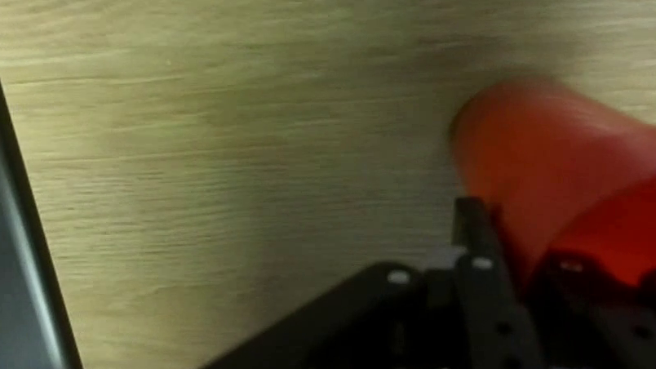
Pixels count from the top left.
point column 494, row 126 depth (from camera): 20 centimeters
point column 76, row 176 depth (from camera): 27 centimeters
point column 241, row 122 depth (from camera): 25 centimeters
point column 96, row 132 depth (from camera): 26 centimeters
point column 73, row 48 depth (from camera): 24 centimeters
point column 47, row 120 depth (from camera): 26 centimeters
